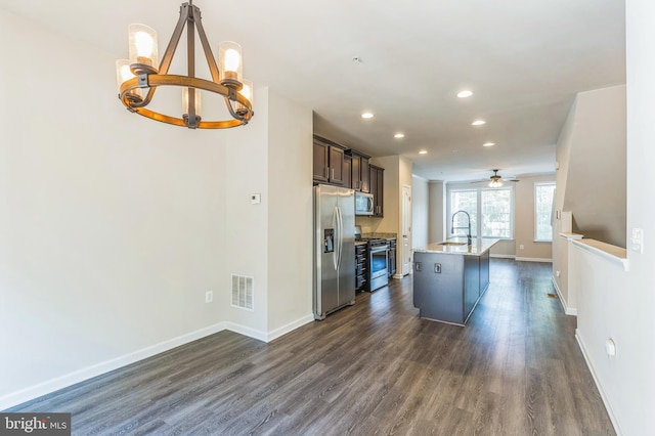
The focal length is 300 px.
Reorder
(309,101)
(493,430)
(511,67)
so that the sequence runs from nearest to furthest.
(493,430), (511,67), (309,101)

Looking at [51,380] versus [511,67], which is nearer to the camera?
[51,380]

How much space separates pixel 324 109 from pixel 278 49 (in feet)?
4.64

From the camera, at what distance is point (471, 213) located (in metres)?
10.6

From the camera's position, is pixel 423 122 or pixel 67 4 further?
pixel 423 122

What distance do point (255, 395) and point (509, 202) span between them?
33.9 feet

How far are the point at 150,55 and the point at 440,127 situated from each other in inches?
164

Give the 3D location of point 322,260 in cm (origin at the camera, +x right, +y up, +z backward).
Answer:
(-6, -56, -400)

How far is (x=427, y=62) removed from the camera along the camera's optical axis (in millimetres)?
2754

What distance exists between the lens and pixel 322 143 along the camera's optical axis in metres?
4.53

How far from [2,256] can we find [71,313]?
64cm

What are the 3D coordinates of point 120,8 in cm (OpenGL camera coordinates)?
(-141, 143, -207)

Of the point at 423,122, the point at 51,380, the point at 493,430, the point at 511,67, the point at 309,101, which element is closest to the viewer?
the point at 493,430

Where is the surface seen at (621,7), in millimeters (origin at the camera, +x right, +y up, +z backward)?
(1940, 1386, -1997)

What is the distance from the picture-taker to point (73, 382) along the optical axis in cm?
244

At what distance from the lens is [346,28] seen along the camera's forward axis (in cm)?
226

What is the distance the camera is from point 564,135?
14.3ft

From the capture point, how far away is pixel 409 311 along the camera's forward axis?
4375 millimetres

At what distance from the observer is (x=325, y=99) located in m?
3.62

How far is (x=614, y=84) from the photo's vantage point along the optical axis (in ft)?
10.3

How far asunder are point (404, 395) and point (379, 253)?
11.9 feet

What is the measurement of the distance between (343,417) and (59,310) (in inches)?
91.7
